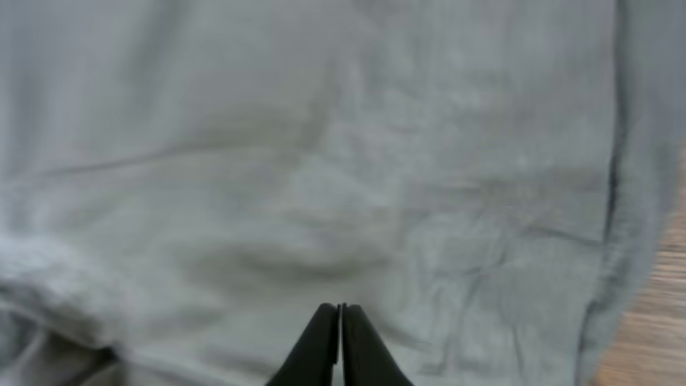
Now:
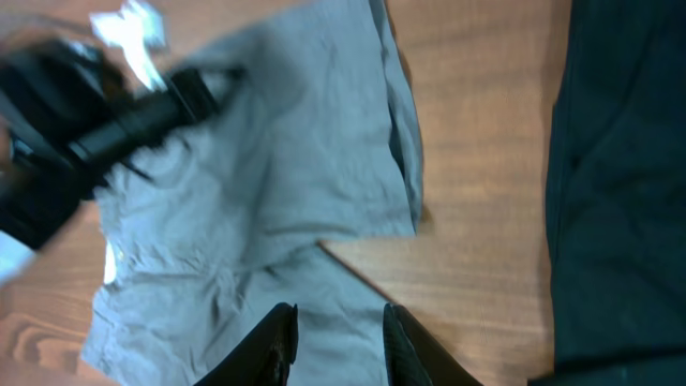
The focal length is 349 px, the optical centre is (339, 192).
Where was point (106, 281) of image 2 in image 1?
out of view
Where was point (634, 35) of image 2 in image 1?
out of view
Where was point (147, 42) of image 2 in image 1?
out of view
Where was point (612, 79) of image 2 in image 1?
out of view
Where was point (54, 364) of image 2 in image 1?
out of view
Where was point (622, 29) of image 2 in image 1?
out of view
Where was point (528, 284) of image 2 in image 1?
out of view
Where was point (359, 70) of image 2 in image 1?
out of view
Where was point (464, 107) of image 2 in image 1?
out of view
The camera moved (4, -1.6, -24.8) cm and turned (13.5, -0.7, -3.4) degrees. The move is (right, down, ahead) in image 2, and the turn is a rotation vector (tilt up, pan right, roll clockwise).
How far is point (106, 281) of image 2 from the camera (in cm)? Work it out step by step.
Same point in image 1: out of view, so can't triangulate
Estimated depth ≈ 56.5 cm
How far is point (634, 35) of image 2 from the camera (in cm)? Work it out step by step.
Same point in image 1: out of view, so can't triangulate
Estimated depth ≈ 25.7 cm
